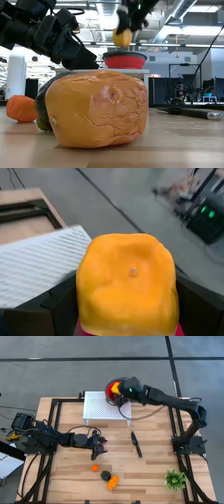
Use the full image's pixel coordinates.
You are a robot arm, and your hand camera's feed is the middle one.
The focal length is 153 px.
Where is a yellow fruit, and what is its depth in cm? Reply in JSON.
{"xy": [127, 285], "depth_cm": 8.9}
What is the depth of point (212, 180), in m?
2.291
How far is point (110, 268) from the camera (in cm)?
9.0
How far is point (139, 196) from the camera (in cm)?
263.4
